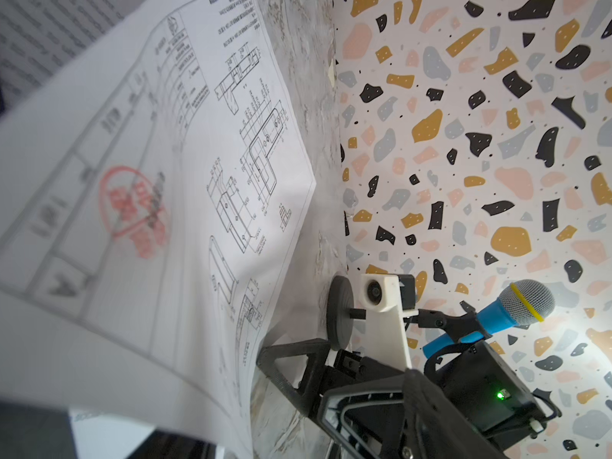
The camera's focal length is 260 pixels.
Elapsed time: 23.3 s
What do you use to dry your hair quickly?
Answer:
A hair dryer
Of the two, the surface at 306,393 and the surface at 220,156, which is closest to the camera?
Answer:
the surface at 220,156
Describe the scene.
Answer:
Printed sheets with technical drawings and a red stamp lie on a marbled surface, seen sideways. Beside them is a terrazzo-patterned surface in white, mustard, pink, grey and black. A black gripper and a blue microphone with a mesh head are also in view.
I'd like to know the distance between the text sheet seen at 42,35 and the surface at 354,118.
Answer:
approximately 493 millimeters
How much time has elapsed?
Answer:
23.3 seconds have elapsed.
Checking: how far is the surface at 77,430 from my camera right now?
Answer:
approximately 101 millimeters
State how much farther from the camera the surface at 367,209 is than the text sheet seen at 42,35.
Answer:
approximately 446 millimeters
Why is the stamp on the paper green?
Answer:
The stamp on the paper is actually red, not green.
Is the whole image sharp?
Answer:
No, the paper in the foreground is blurry.
